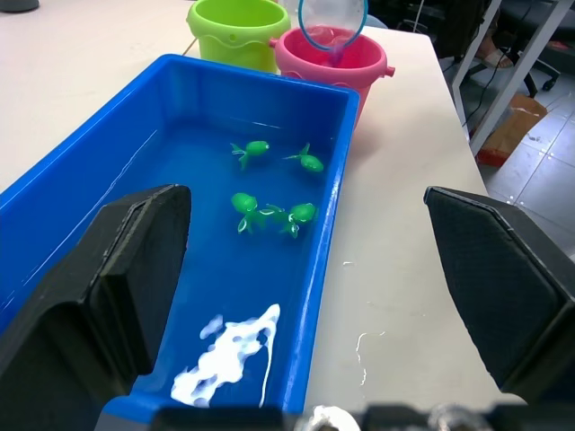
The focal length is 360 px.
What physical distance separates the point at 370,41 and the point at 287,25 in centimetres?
9.3

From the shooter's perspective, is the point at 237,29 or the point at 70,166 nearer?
the point at 70,166

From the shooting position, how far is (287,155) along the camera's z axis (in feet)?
1.17

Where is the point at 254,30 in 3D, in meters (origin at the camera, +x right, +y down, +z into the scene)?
(-0.033, -0.191, 0.367)

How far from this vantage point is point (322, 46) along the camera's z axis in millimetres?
365

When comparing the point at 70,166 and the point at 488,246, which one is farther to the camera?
the point at 70,166

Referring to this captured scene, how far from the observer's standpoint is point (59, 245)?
0.24m

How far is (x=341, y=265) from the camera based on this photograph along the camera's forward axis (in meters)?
0.28

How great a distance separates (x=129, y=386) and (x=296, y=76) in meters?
0.32

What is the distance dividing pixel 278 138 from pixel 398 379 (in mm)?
244

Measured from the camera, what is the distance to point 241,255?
10.58 inches

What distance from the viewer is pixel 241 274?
0.26 m

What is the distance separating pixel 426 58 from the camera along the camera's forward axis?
1.920 feet

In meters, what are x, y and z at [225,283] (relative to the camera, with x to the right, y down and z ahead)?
(-0.043, 0.049, 0.253)

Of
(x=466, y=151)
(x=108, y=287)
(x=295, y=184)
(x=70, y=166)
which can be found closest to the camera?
(x=108, y=287)

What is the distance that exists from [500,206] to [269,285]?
0.648 ft

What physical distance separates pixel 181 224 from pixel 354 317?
19.2 centimetres

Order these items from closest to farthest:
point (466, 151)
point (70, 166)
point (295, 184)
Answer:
point (70, 166)
point (295, 184)
point (466, 151)

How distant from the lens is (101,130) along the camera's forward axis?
26.2 centimetres

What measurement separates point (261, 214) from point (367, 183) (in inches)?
4.89

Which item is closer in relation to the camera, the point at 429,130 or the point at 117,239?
the point at 117,239

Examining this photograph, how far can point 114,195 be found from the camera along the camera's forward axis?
0.950 ft

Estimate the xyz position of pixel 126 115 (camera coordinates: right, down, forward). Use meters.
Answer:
(-0.131, -0.081, 0.290)
